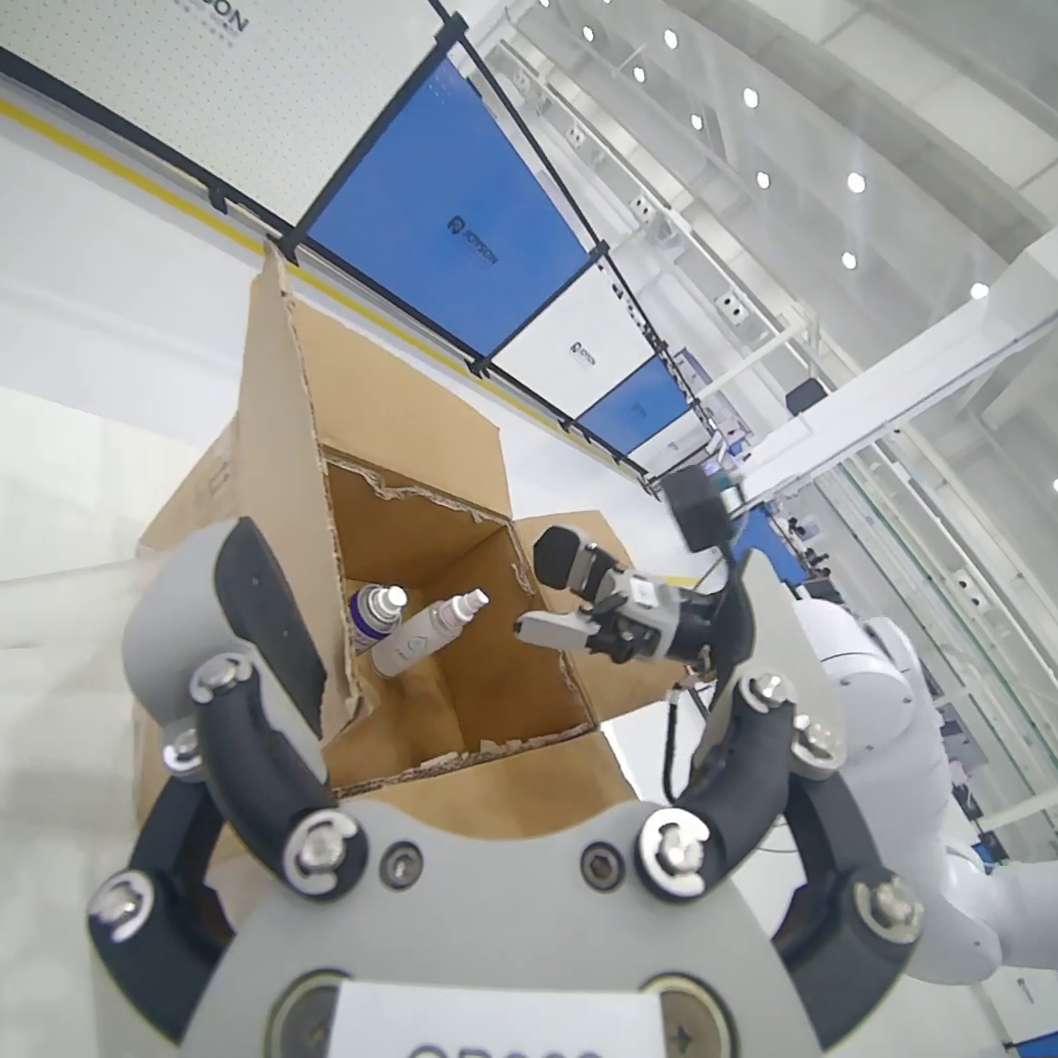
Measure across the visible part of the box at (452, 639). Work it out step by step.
True span ~ 41.7 cm
Endpoints: (216, 441), (629, 788)
Span in the image = sqrt((629 - 216)**2 + (788 - 441)**2) = 539 px
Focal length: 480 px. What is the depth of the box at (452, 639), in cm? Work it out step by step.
Distance from the camera = focal length * true span / span in the image = 480 * 41.7 / 539 = 37.1 cm
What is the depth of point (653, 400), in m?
4.289
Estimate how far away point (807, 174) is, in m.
5.968
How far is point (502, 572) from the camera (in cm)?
52.3
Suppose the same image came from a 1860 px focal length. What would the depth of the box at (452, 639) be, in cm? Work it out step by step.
Distance from the camera = focal length * true span / span in the image = 1860 * 41.7 / 539 = 143.9 cm
